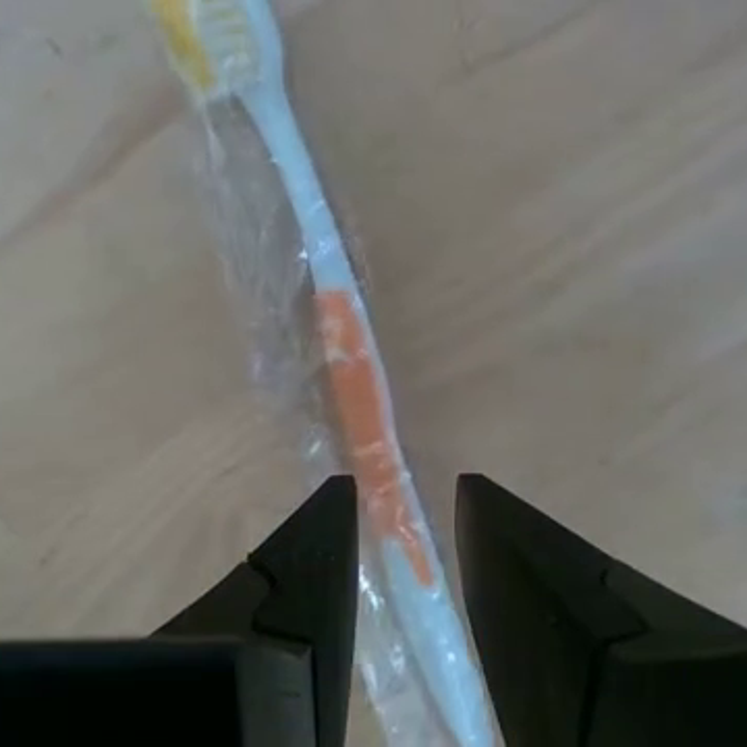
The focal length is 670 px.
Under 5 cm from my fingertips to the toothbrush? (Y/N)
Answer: N
